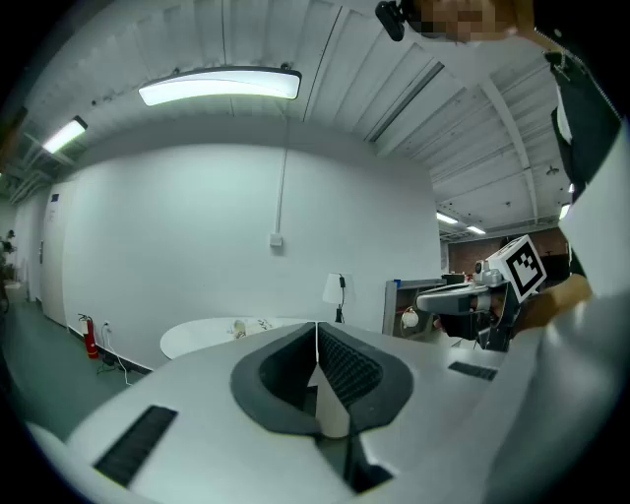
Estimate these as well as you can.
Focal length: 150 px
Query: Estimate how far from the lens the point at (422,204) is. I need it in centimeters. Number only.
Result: 154
